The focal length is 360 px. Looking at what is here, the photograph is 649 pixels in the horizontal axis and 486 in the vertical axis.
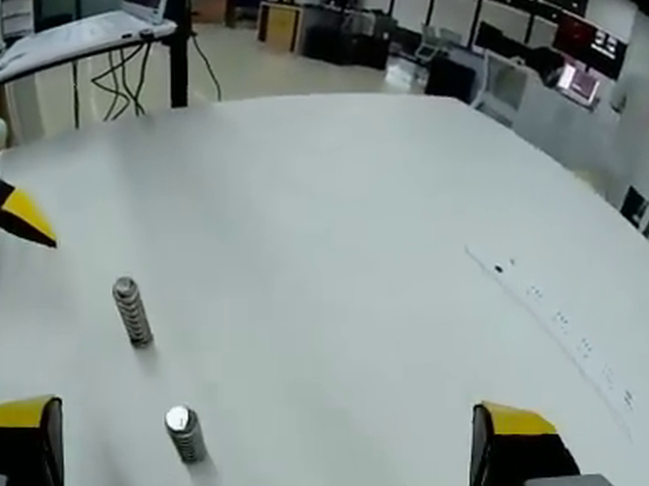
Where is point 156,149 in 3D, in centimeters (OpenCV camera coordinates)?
(-20.9, -12.2, 40.5)

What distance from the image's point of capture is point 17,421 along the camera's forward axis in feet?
0.189

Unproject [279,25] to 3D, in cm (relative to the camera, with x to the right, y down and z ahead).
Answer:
(-51.1, -307.8, 433.7)

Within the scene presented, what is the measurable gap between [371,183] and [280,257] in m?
0.181

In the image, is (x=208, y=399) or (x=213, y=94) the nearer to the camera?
(x=208, y=399)

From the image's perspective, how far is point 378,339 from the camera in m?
0.255

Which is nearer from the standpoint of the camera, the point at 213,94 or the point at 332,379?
the point at 332,379

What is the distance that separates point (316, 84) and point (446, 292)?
3.494 metres

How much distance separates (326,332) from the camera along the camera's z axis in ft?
0.819

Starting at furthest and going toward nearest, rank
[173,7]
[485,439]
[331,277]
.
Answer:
1. [173,7]
2. [331,277]
3. [485,439]

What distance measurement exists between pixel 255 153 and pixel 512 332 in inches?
14.00

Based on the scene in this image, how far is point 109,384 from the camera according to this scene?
0.585 ft

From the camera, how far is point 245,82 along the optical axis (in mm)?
3087

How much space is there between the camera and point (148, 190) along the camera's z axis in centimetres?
33.7

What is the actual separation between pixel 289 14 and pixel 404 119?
4571 millimetres

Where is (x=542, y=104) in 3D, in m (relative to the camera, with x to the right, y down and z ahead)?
(0.701, -0.425, 0.902)

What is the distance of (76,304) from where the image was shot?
215mm

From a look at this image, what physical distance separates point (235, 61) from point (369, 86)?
5.240 feet

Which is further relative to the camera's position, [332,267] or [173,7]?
[173,7]

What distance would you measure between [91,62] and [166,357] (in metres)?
4.128

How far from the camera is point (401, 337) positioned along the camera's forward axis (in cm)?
26.0

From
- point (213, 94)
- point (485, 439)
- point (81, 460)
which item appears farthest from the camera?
point (213, 94)

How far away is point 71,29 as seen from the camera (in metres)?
0.412
